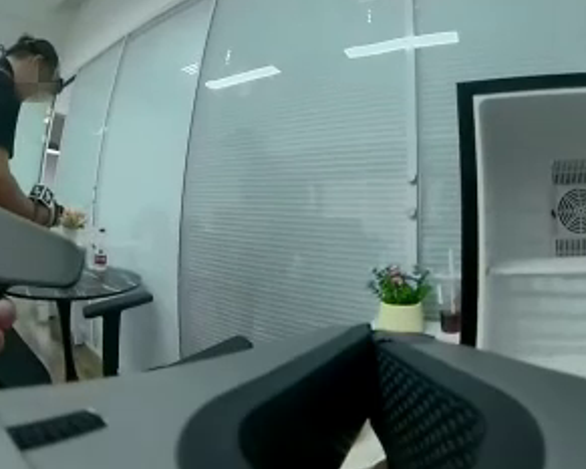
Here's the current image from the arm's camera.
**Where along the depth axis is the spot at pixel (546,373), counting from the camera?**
Estimated at 6.1 cm.

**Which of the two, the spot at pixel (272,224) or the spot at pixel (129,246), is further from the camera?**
The spot at pixel (129,246), I'd say.

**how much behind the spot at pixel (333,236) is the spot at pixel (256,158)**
By about 19.4 cm.

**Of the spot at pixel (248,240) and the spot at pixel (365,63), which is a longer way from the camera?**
The spot at pixel (248,240) is farther.

